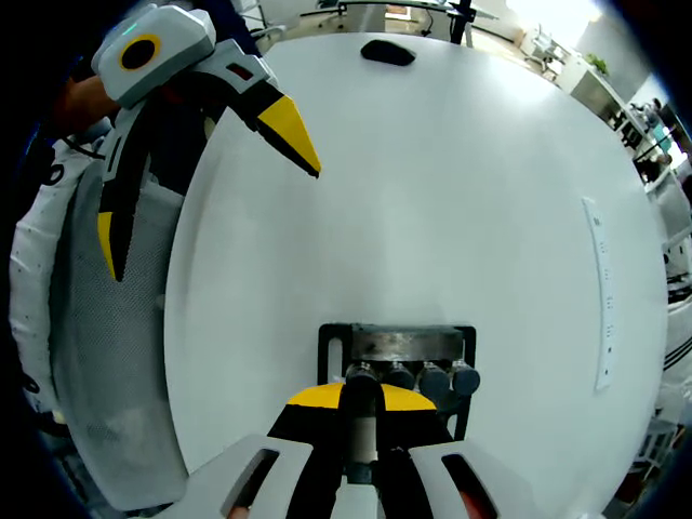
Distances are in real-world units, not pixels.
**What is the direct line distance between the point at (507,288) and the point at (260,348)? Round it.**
25 cm.

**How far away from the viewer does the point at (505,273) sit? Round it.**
20 cm.

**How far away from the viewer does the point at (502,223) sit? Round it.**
21 cm.

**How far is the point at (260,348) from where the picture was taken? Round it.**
19 cm.

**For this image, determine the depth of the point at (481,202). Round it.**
21 cm.

